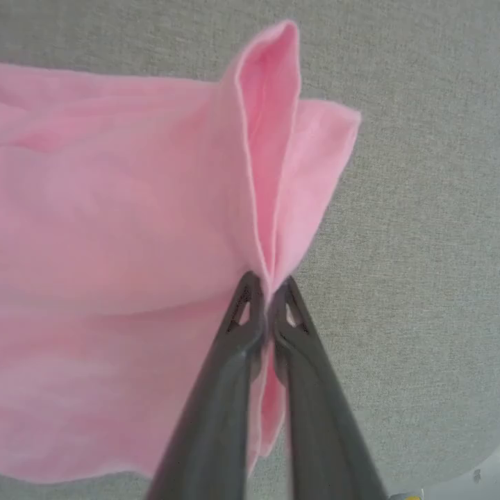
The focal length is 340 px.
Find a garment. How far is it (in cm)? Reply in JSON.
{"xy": [50, 207], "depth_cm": 12.9}
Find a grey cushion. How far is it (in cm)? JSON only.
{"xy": [423, 273], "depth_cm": 20.7}
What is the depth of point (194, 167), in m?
0.140
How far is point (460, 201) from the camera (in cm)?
21.0
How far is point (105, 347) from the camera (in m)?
0.144
